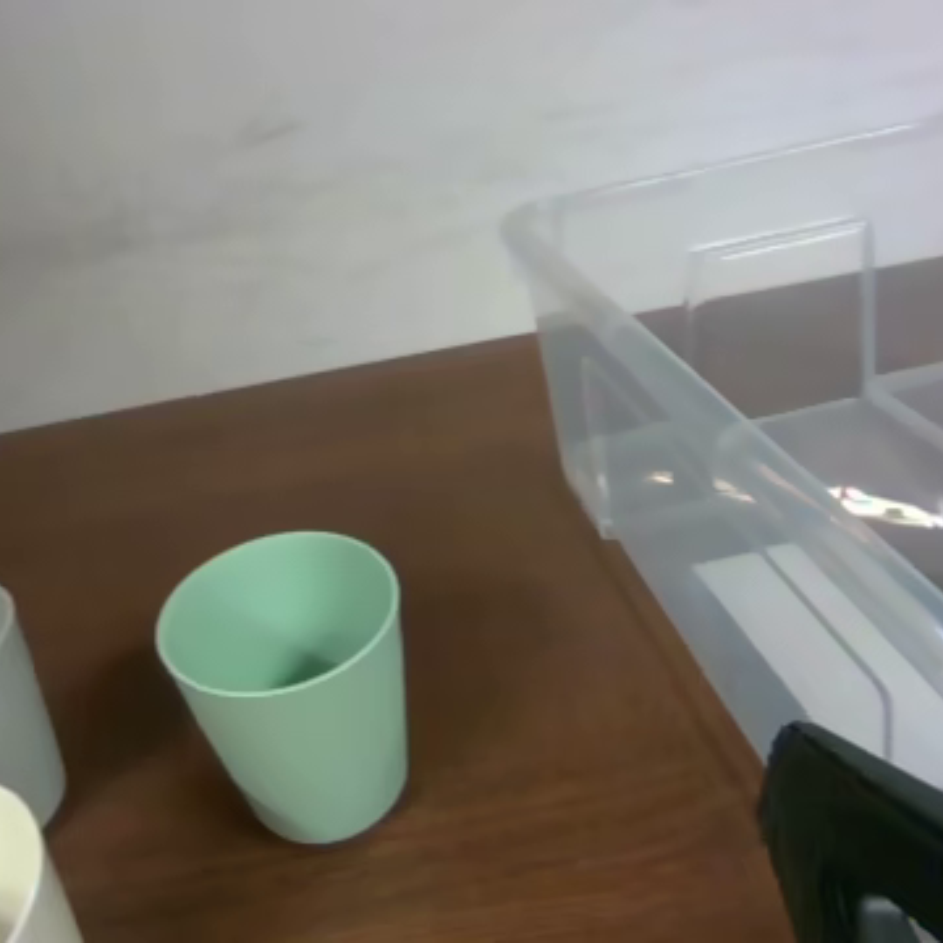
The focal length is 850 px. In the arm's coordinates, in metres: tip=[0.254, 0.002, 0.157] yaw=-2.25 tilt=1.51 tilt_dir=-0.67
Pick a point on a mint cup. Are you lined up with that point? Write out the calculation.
Mint cup: pixel (278, 616)
Spot straight below the gripper: below the picture
Gap right in the picture ≈ -0.052 m
Gap up in the picture ≈ 0.175 m
Picture right, in the arm's axes = (cos(yaw), sin(yaw)) = (cos(-2.25), sin(-2.25)) = (-0.628, -0.778)
Picture up, in the arm's axes = (-sin(yaw), cos(yaw)) = (0.778, -0.628)
Move = gap right · picture right + gap up · picture up = -0.052 · (-0.628, -0.778) + 0.175 · (0.778, -0.628) = (0.169, -0.069) m
Target = tip + move = (0.254, 0.002) + (0.169, -0.069) = (0.423, -0.067) m
Distance to move = √(0.169² + (-0.069)²) = 0.183 m
Lined up (within 0.02 m)? 0.183 ≥ 0.02, so no
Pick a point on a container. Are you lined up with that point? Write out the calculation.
Container: pixel (873, 318)
Spot straight below the gripper: below the picture
Gap right in the picture ≈ 0.247 m
Gap up in the picture ≈ 0.353 m
Picture right, in the arm's axes = (cos(yaw), sin(yaw)) = (cos(-2.25), sin(-2.25)) = (-0.628, -0.778)
Picture up, in the arm's axes = (-sin(yaw), cos(yaw)) = (0.778, -0.628)
Move = gap right · picture right + gap up · picture up = 0.247 · (-0.628, -0.778) + 0.353 · (0.778, -0.628) = (0.120, -0.414) m
Target = tip + move = (0.254, 0.002) + (0.120, -0.414) = (0.374, -0.412) m
Distance to move = √(0.120² + (-0.414)²) = 0.431 m
Lined up (within 0.02 m)? 0.431 ≥ 0.02, so no
